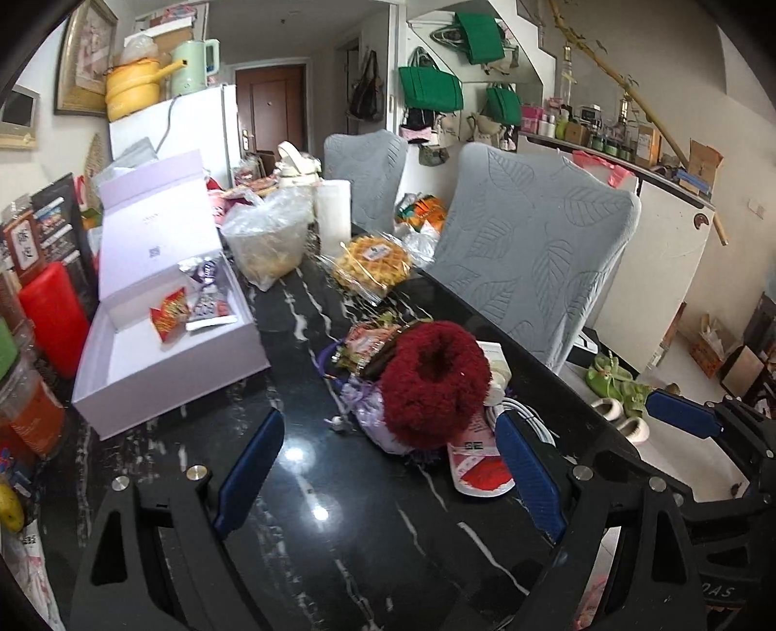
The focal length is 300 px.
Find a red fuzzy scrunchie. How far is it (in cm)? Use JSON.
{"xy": [435, 382], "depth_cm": 19.4}
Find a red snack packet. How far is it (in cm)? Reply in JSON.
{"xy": [173, 312], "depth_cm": 30.4}
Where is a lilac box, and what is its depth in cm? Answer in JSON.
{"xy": [157, 220], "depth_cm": 36.9}
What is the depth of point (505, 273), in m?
0.562
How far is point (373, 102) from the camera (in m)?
1.754
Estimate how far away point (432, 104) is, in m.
1.496
